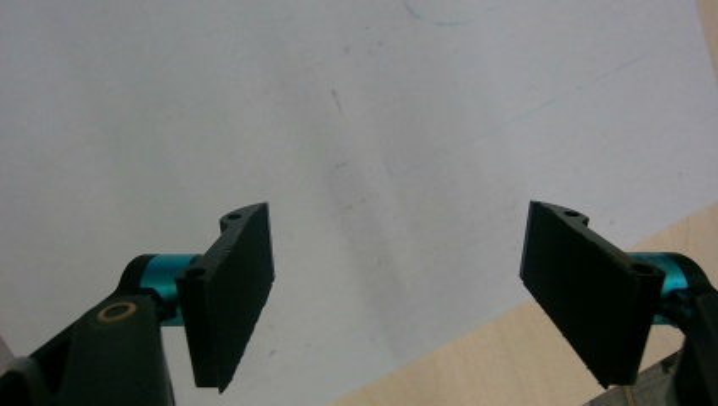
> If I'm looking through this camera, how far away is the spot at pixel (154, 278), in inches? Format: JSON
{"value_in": 2.8}
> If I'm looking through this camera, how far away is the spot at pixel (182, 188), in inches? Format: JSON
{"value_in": 8.9}
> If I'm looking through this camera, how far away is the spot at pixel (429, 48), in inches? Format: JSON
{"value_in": 9.4}
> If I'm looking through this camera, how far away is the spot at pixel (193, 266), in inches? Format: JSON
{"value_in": 2.7}
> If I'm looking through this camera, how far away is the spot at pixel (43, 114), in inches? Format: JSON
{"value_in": 8.3}
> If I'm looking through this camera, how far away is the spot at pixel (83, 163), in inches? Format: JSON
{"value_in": 8.5}
